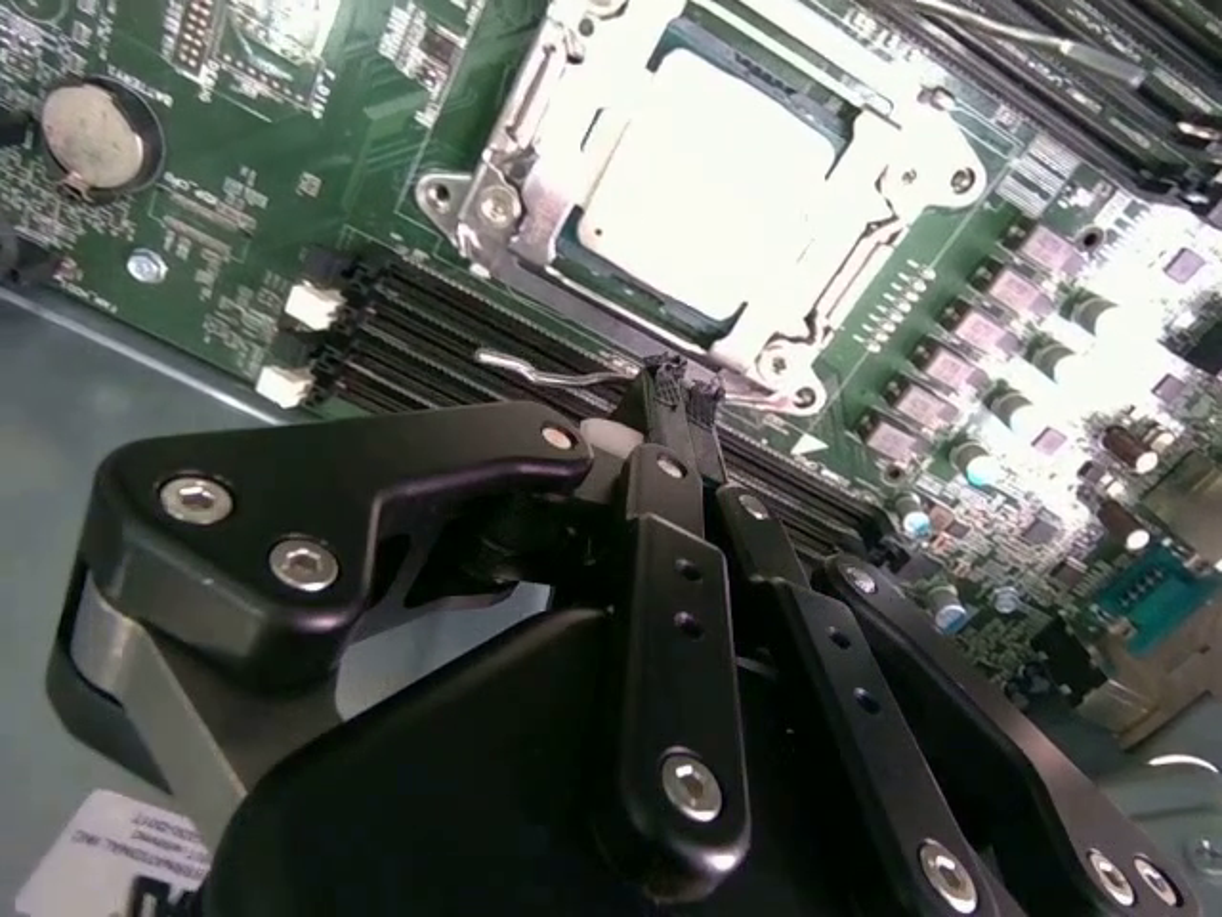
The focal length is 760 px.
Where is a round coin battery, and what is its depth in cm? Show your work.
Pixel: (88, 125)
Opposite edges: (46, 161), (150, 109)
Span in the image = √((150 - 46)² + (161 - 109)²) = 116 px
Real span ≈ 2.5 cm
Distance from the camera = focal length × real span / span in the image = 760 × 2.5 / 116 = 16.4 cm
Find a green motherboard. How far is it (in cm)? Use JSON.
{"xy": [1070, 383], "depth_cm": 16.7}
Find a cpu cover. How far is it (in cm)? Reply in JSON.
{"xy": [512, 144], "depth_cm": 15.0}
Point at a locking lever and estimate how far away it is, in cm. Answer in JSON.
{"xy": [505, 362], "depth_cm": 17.4}
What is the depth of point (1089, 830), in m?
0.084
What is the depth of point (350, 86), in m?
0.151
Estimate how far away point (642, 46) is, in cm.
14.0
